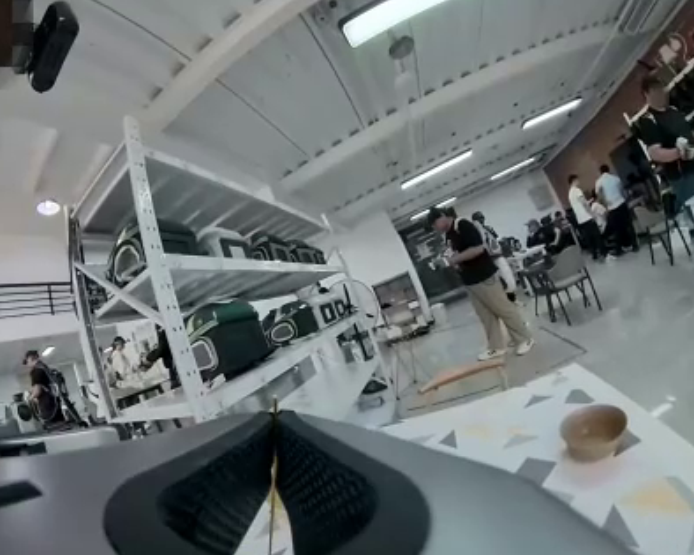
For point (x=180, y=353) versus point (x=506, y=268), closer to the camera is point (x=180, y=353).
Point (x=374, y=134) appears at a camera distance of 9.7ft.
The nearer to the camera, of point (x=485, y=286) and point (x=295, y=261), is point (x=295, y=261).
